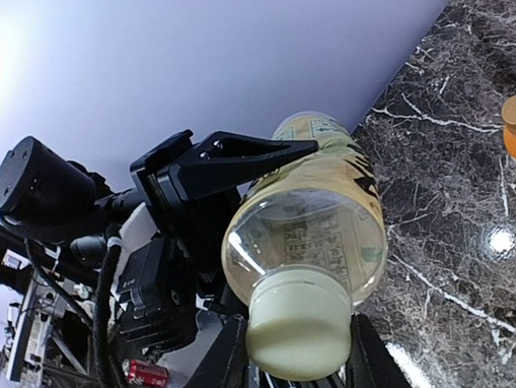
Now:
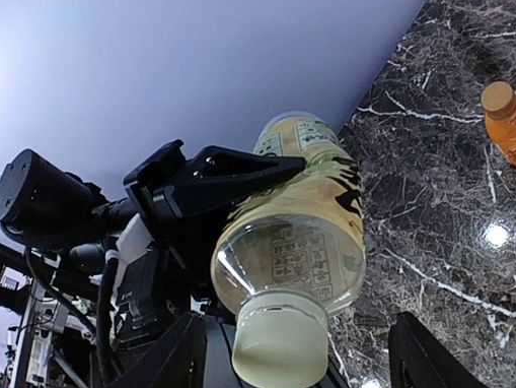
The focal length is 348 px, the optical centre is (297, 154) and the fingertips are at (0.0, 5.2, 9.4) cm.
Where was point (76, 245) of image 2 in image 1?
[77, 237]
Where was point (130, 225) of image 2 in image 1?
[134, 214]
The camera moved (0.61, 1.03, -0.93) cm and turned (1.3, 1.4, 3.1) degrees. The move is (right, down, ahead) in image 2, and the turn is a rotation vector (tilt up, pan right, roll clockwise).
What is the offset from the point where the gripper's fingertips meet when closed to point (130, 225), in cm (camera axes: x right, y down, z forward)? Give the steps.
Same point in image 1: (134, 214)
Lens distortion: too large to triangulate
Estimated depth: about 18.5 cm
Right of the camera: about -9.8 cm
Down from the camera: about 4.2 cm
From the fingertips = (right, down, depth) - fingertips = (-9.8, 4.2, 18.5) - (0.0, 5.2, 9.4) = (-9.8, -1.0, 9.1) cm
Would the fingertips close on that exact spot? no
